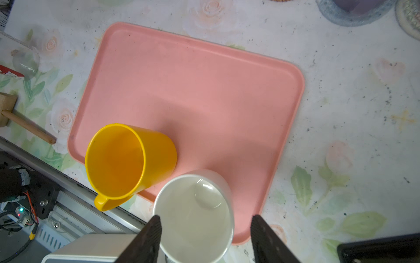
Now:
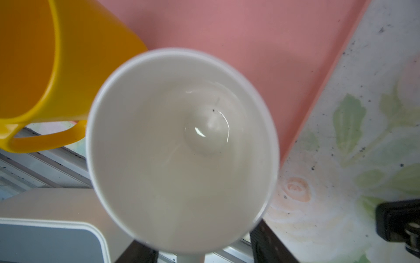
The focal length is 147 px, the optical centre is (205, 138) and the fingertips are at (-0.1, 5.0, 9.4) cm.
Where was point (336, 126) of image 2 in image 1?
[294, 186]
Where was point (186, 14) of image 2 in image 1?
[194, 122]
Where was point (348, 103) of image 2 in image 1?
[298, 172]
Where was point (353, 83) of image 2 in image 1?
[299, 159]
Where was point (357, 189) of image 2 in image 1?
[319, 233]
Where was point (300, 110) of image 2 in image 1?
[267, 177]
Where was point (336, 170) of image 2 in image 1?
[301, 218]
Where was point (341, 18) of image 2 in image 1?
[283, 124]
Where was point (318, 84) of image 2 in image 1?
[275, 161]
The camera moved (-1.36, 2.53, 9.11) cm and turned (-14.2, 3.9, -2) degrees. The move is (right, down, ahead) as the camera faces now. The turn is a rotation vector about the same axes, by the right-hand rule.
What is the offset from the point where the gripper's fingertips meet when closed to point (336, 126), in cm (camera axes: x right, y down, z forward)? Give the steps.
Same point in image 1: (294, 186)
Lens distortion: small
With the camera's turn undone = (294, 186) rotated by (14.2, -3.9, 2) degrees = (276, 150)
Parallax in x = 276 - 336 = -60 px
Pixels from centre = 276 - 205 = 71 px
Depth = (focal length * move right - pixels from centre * move ahead) / parallax = (147 * (-1.36) - 71 * 9.11) / (-60) = (-199.92 - 646.81) / (-60) = -846.73 / (-60) = 14.1 cm
Right of the camera = (x - centre x) * depth / focal length = (336 - 205) * 14.1 / 147 = 12.6 cm
Down from the camera = (y - centre y) * depth / focal length = (126 - 138) * 14.1 / 147 = -1.2 cm
Offset = (right, down, depth) - fingertips = (12.6, -1.2, 14.1) - (-0.1, 5.0, 9.4) = (12.7, -6.2, 4.7) cm
Between the fingers? no
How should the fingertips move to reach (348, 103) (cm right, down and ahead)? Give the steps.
Same point in image 1: (298, 172)
Lens distortion: small
With the camera's turn undone = (298, 172) rotated by (14.2, -3.9, 2) degrees = (282, 137)
Parallax in x = 282 - 348 = -66 px
Pixels from centre = 282 - 205 = 77 px
Depth = (focal length * move right - pixels from centre * move ahead) / parallax = (147 * (-1.36) - 77 * 9.11) / (-66) = (-199.92 - 701.47) / (-66) = -901.39 / (-66) = 13.7 cm
Right of the camera ≈ 13.3 cm
Down from the camera ≈ -3.1 cm
Offset = (right, down, depth) - fingertips = (13.3, -3.1, 13.7) - (-0.1, 5.0, 9.4) = (13.4, -8.1, 4.3) cm
Between the fingers? no
